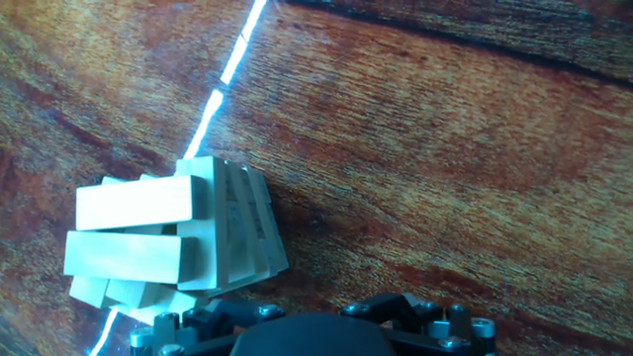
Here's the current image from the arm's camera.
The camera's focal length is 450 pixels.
What's the depth to the point at x=442, y=64? Tell me briefly.
31.7 cm from the camera.
So how far away from us is the point at x=596, y=232 in this picture? Tell me briefly.
27.6 cm.
For this photo, is the point at x=366, y=140 or the point at x=198, y=177 closer to the camera? Tell me briefly.
That would be the point at x=198, y=177.
